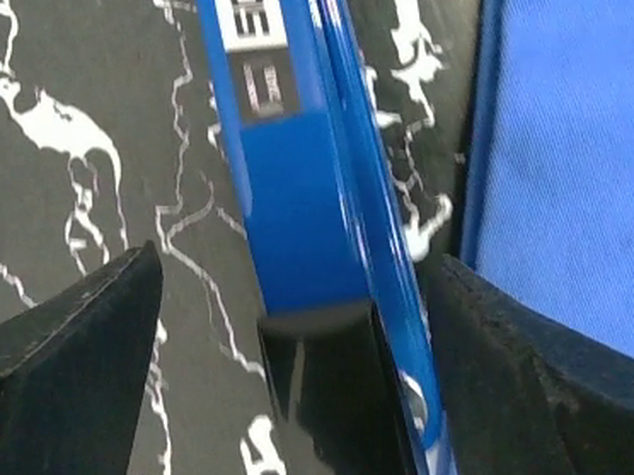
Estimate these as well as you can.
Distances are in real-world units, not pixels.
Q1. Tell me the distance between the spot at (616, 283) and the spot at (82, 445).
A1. The distance is about 13.3 centimetres.

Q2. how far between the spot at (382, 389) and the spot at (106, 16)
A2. I'd say 11.8 centimetres.

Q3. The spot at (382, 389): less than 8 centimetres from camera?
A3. no

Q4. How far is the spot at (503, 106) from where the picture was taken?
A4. The spot at (503, 106) sits about 16.2 centimetres away.

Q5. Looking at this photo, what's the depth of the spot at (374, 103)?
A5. 17.0 centimetres or so.

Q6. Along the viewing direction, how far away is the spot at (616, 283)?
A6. It's roughly 17.3 centimetres from the lens.

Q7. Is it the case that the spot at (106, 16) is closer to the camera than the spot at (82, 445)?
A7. no

